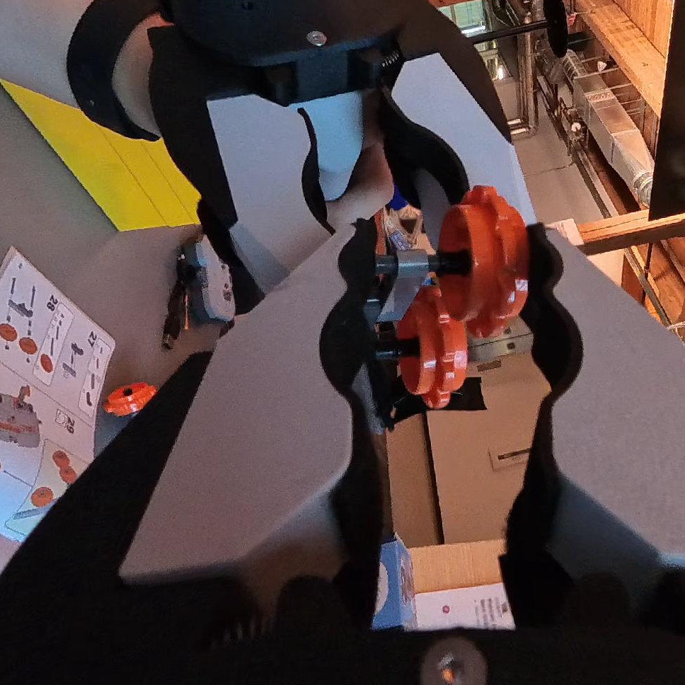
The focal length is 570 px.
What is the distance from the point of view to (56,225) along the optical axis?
52.7cm

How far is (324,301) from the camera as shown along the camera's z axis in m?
0.107

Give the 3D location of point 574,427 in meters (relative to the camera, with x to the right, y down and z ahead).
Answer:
(0.032, 0.012, 0.076)

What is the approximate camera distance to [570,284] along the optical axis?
0.335 feet

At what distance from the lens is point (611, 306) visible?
0.095 metres

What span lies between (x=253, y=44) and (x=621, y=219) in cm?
409.4

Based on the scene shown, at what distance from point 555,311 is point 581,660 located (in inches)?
2.34

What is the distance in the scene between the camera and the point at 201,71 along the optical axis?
0.168 m

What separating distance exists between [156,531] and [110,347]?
518mm

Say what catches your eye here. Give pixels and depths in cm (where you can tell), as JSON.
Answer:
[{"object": "large wheel", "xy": [481, 260], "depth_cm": 12.7}, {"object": "small wheel", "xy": [429, 349], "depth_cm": 14.7}, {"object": "half-built grey model", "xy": [205, 282], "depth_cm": 70.4}, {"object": "loose orange wheel", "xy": [128, 396]}]

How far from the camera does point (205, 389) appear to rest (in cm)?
9.3

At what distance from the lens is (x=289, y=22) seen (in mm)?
170

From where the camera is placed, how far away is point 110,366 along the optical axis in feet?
1.826

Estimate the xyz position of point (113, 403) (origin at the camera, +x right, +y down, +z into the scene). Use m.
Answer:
(-0.178, 0.044, 0.528)
